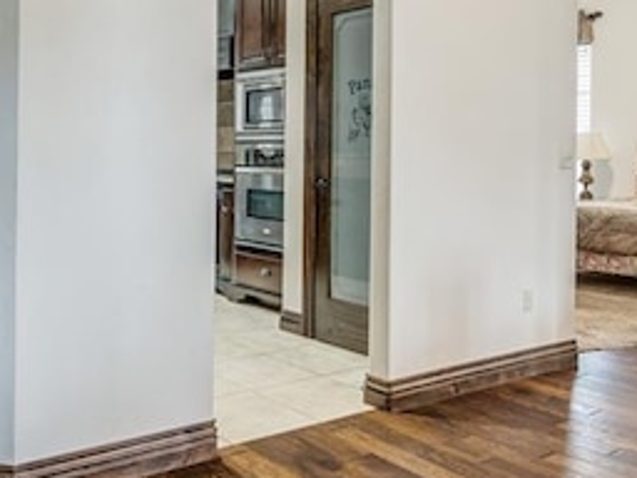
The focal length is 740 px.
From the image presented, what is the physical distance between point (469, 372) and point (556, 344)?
70 cm

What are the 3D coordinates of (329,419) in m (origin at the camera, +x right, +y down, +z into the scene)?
(0.02, 0.74, 3.29)

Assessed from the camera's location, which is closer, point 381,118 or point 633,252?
point 381,118

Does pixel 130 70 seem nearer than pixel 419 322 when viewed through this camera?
Yes

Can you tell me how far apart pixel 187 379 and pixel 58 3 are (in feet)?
4.58

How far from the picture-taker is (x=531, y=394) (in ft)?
12.6

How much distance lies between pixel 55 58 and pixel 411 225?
1.82m

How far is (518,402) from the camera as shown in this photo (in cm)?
372

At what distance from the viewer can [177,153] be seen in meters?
2.59

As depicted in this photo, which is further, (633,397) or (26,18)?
(633,397)

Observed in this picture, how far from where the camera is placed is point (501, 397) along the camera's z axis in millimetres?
3774

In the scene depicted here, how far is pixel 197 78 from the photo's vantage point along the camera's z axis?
102 inches

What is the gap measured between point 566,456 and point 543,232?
1362 mm

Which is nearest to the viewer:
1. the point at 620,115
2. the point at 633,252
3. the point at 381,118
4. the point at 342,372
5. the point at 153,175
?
the point at 153,175

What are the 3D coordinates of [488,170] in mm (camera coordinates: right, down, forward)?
(791, -348, 3807)

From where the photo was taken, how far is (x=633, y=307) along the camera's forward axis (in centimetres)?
608

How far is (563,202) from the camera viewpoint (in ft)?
13.9

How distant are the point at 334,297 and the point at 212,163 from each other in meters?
1.92

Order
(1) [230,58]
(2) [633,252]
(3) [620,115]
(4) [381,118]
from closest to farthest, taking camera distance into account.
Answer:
(4) [381,118], (1) [230,58], (2) [633,252], (3) [620,115]

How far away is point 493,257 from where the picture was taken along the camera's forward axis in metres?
3.87

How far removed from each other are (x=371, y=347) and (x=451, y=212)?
0.72m

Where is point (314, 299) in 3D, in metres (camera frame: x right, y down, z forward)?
(-0.05, 0.35, 4.59)

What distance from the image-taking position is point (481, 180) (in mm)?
3775
